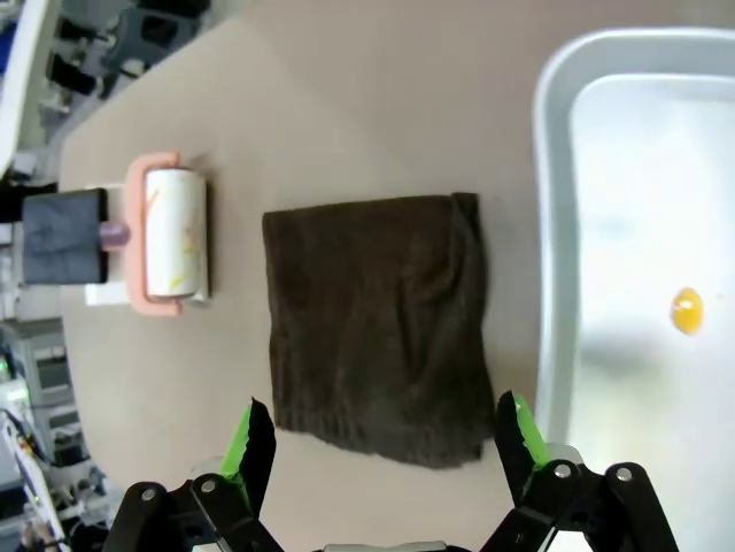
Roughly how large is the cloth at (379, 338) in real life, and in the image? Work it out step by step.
Actual size ≈ 16.9 cm
Edges: (372, 200), (386, 458)
Apparent size = √((386 - 372)² + (458 - 200)²) = 258 px
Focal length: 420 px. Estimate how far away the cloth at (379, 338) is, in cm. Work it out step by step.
Depth = focal length · actual size / apparent size = 420 · 16.9 / 258 = 27.5 cm
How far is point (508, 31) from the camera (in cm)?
20.9
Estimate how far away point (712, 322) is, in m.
0.163
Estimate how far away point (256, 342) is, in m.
0.331
